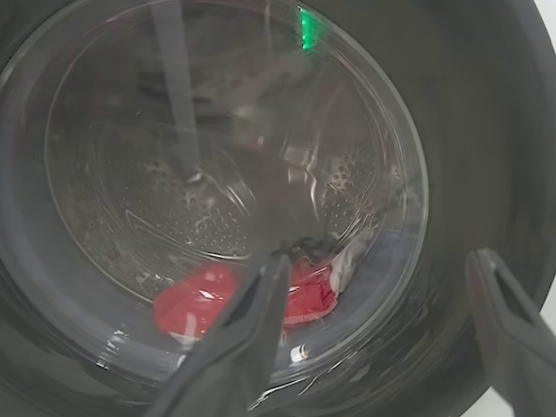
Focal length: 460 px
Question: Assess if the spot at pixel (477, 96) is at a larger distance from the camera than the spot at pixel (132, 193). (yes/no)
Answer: no

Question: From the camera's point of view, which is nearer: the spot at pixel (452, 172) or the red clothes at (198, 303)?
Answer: the spot at pixel (452, 172)

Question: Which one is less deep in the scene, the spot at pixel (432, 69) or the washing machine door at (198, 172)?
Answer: the spot at pixel (432, 69)

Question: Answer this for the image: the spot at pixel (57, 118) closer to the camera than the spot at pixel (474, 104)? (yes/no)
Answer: no

